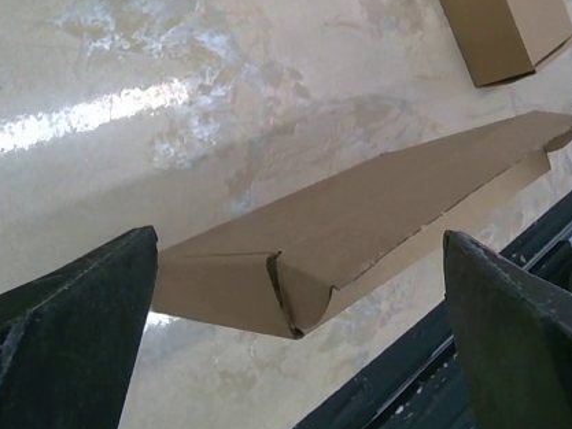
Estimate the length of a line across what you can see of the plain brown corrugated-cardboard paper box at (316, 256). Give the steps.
Actual size ~ 18.9 cm
Edges: (181, 316), (545, 155)
Apparent size = sqrt((545 - 181)**2 + (316 - 155)**2) = 398 px
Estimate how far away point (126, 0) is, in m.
0.302
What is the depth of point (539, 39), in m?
0.472
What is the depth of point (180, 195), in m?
0.305
